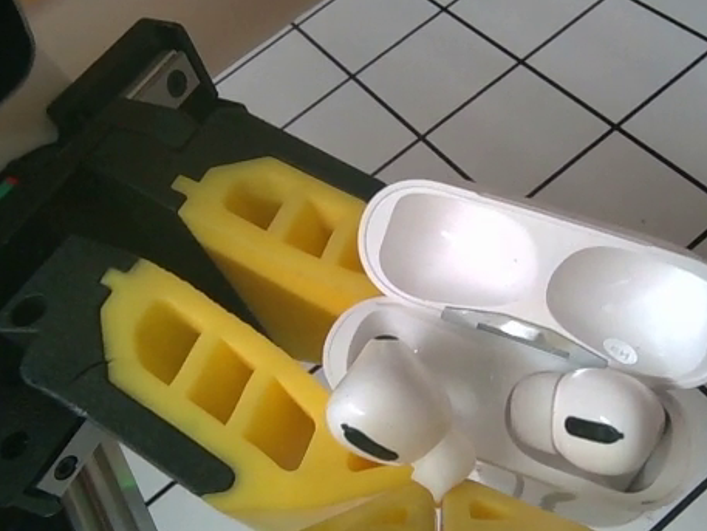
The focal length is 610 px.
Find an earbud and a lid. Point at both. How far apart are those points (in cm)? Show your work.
Earbud: pixel (601, 418), depth ≈ 8.4 cm
Lid: pixel (443, 245), depth ≈ 9.8 cm
Offset across the image ≈ 3.3 cm
Depth offset = 9.8 - 8.4 = 1.4 cm
Total distance = √(offset across the image² + depth offset²) = √(3.3² + 1.4²) = 3.6 cm
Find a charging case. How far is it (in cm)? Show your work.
Location: (505, 290)
Edge pixels: (367, 273), (679, 405)
Size in the image = √((679 - 367)² + (405 - 273)²) = 339 px
Real size ≈ 5.3 cm
Depth = focal length · real size / size in the image = 610 · 5.3 / 339 = 9.5 cm
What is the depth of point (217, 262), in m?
0.115
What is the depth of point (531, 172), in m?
0.425
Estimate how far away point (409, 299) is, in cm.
10.1
